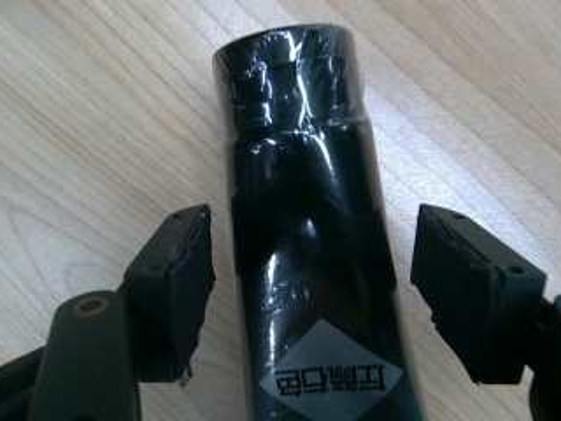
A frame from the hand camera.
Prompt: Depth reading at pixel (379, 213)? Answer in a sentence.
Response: Its depth is about 86 millimeters.

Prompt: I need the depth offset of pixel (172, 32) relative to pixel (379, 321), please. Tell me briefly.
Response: About 39 millimeters.

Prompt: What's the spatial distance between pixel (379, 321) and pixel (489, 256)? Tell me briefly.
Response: Estimated: 28 millimeters.

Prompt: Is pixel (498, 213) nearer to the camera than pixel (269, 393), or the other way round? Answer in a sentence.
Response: Pixel (269, 393) is closer.

